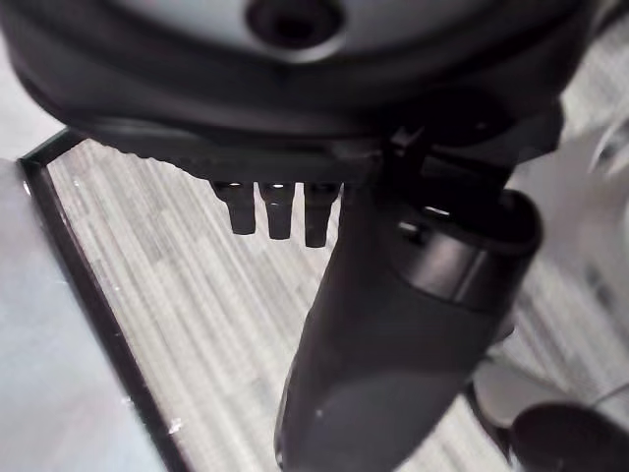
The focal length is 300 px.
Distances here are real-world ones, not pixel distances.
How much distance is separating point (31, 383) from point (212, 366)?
305mm

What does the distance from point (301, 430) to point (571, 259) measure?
690mm

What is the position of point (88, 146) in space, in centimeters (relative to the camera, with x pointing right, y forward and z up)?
(-55.9, 72.4, 24.6)

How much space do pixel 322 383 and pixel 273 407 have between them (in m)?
0.642

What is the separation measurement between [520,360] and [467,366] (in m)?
0.658

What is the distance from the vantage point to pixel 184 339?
676mm

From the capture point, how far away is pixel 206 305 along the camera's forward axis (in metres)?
0.672

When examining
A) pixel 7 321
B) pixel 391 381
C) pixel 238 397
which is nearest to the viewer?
pixel 391 381

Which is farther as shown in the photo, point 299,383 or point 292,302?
point 292,302

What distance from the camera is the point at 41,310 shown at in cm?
56.3

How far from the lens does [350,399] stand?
0.286 feet

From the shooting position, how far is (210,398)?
2.170 feet

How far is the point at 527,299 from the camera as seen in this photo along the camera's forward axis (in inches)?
22.71

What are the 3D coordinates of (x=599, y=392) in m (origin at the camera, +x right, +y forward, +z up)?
(0.543, 0.553, -0.281)

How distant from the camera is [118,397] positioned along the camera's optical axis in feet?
2.012

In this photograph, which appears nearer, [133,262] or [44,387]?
[44,387]

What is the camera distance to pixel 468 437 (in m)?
0.579

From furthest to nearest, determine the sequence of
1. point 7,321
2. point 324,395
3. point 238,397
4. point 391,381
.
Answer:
1. point 238,397
2. point 7,321
3. point 324,395
4. point 391,381

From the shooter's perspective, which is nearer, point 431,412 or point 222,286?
point 431,412

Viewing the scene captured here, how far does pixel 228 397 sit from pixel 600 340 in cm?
76.3

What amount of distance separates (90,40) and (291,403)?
0.358 ft

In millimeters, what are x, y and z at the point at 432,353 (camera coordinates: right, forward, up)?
(24, 60, -22)

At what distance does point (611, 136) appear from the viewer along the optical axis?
1.887ft
